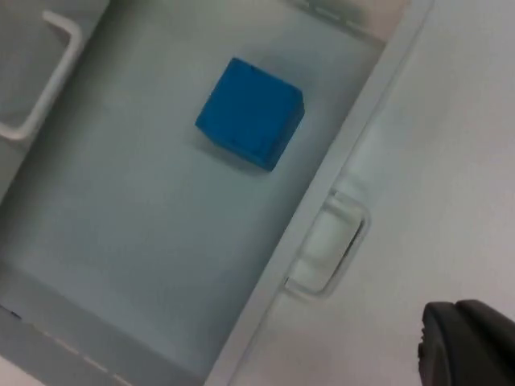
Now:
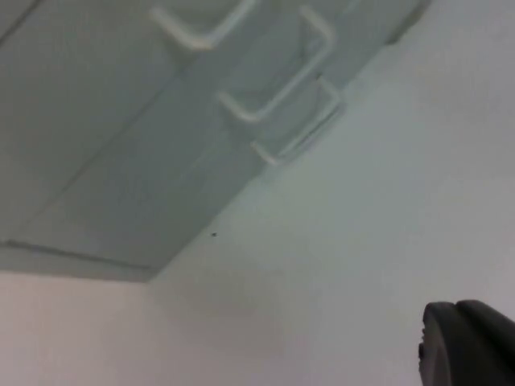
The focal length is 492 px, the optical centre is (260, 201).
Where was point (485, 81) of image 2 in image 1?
[275, 32]
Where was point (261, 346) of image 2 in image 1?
[155, 360]
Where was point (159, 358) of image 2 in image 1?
out of view
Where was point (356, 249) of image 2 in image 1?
[213, 231]
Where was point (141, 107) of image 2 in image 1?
out of view
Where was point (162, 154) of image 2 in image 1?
out of view
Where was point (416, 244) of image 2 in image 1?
[264, 205]
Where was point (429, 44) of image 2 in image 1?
[216, 17]
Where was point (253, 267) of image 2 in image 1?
[125, 286]
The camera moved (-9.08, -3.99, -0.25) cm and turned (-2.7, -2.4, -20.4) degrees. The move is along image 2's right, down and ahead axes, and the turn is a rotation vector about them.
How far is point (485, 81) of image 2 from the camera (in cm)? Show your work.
Match in image 1: (275, 32)
Lens distortion: small
Corrected for the turn = (275, 32) rotated by (2.7, 2.4, 20.4) degrees = (359, 25)
Parallax in x = 359 - 485 = -126 px
Pixels from centre = 359 - 260 = 99 px
Depth = (focal length × move right - pixels from centre × move ahead) / parallax = (492 × (-9.08) - 99 × (-0.25)) / (-126) = (-4467.36 - (-24.75)) / (-126) = -4442.61 / (-126) = 35.3 cm
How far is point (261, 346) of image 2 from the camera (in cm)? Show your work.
Match in image 1: (155, 360)
Lens distortion: small
Corrected for the turn = (155, 360) rotated by (2.7, 2.4, 20.4) degrees = (134, 292)
Parallax in x = 134 - 261 = -127 px
Pixels from centre = 134 - 260 = -126 px
Depth = (focal length × move right - pixels from centre × move ahead) / parallax = (492 × (-9.08) - (-126) × (-0.25)) / (-127) = (-4467.36 - 31.5) / (-127) = -4498.86 / (-127) = 35.4 cm
